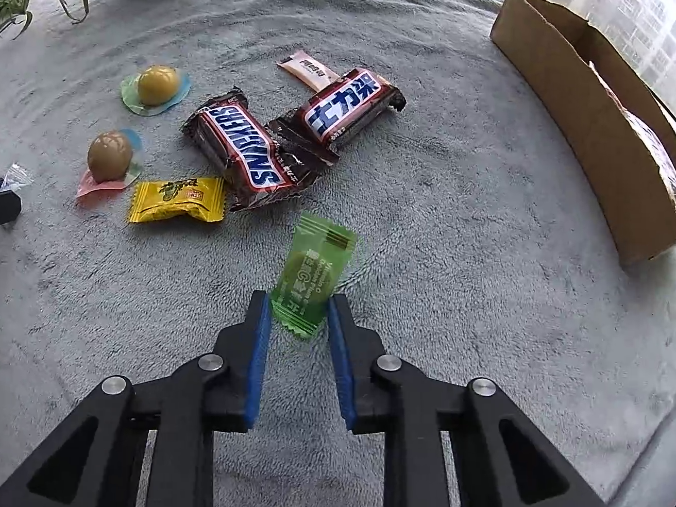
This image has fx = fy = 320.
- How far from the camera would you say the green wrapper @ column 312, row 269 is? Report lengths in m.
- about 0.114 meters
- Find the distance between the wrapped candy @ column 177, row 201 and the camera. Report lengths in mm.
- about 131 millimeters
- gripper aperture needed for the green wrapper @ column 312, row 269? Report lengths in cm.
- about 2.1 centimeters
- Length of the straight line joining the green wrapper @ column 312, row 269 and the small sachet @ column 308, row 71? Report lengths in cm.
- about 12.8 centimeters
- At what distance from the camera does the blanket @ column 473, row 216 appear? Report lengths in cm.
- about 14.3 centimeters
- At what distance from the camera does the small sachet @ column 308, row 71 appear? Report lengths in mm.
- about 179 millimeters
